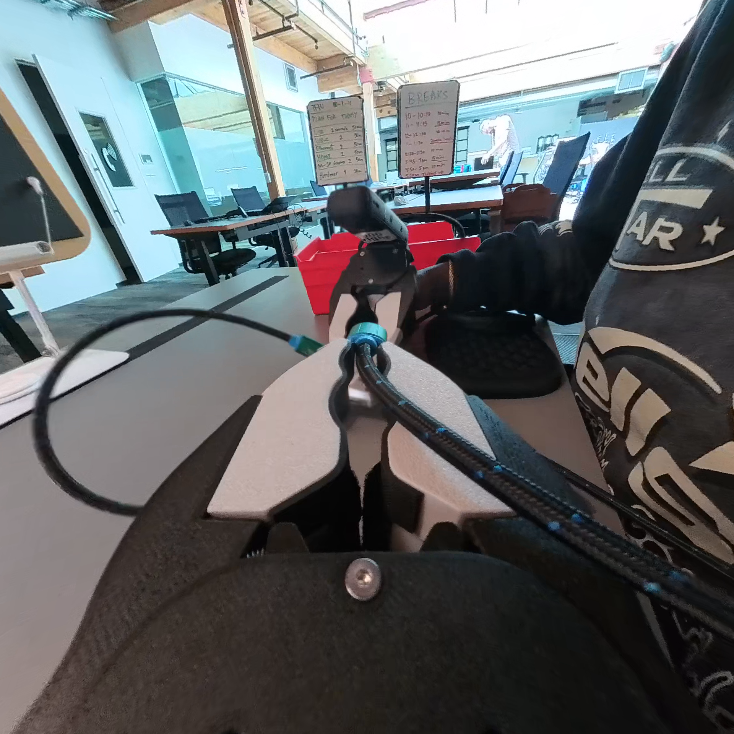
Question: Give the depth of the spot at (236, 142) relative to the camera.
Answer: About 4.99 metres

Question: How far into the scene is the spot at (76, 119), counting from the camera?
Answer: About 3.63 metres

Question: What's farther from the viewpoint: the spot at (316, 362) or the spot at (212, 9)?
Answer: The spot at (212, 9)

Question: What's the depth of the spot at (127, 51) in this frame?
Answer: About 4.09 metres

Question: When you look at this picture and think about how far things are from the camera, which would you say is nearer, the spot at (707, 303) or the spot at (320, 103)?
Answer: The spot at (707, 303)

